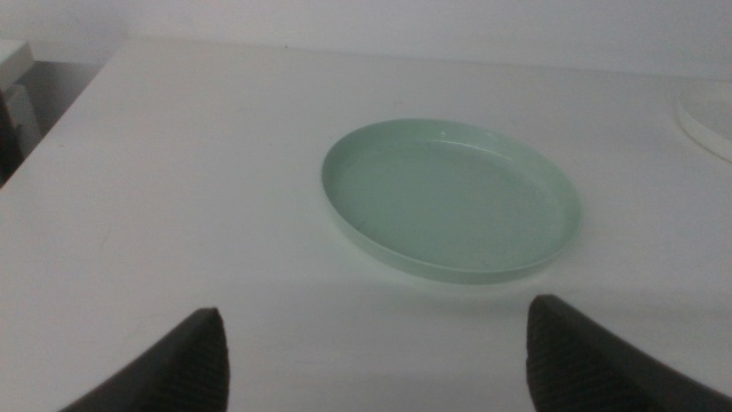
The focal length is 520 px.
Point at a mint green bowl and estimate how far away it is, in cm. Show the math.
Location: (451, 197)
Endpoints: (322, 171), (577, 232)
Apparent size = √((577 − 322)² + (232 − 171)²) = 262 px
Real size ≈ 18.1 cm
Distance = focal length × real size / apparent size = 520 × 18.1 / 262 = 35.9 cm
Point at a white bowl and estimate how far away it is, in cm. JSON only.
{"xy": [708, 124], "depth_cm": 53.2}
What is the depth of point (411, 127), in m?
0.442
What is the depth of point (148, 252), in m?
0.317
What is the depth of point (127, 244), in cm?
32.1
